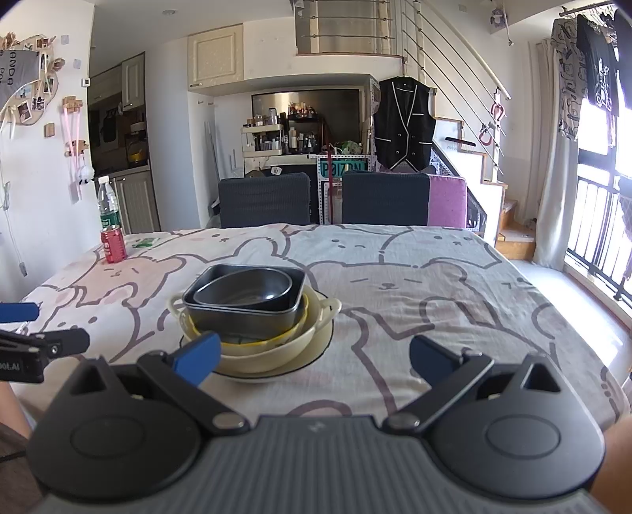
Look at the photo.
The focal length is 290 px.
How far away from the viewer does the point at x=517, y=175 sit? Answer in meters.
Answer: 2.44
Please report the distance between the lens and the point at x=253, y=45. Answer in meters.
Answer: 1.72
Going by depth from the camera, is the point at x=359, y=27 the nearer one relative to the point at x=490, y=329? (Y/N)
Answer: N
